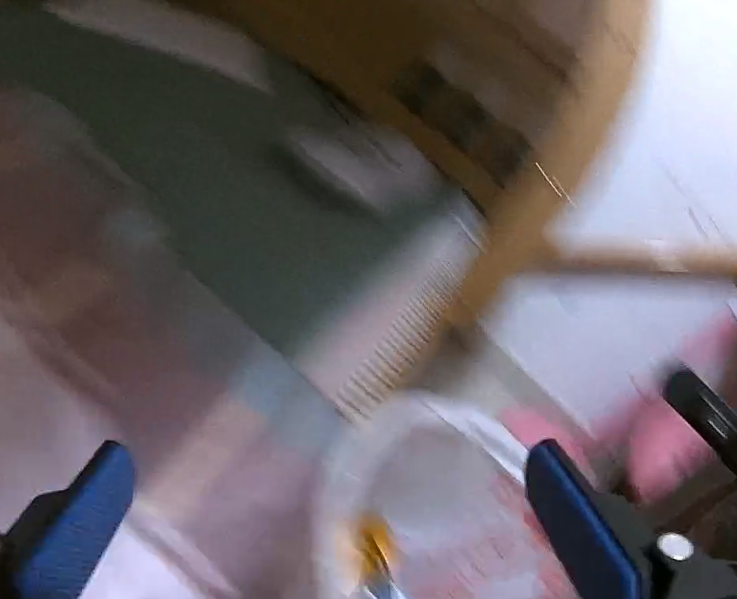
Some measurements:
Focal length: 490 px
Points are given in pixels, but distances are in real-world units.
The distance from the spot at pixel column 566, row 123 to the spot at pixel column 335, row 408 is 530 mm.
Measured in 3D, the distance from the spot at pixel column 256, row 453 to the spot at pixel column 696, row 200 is 1253 mm.
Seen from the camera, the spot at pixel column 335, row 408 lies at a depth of 445 mm.
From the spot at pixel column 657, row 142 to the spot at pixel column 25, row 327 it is 1335 mm.
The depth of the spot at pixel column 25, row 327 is 300 mm.
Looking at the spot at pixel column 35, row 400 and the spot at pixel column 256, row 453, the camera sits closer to the spot at pixel column 35, row 400.
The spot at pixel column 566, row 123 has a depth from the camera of 648 mm.
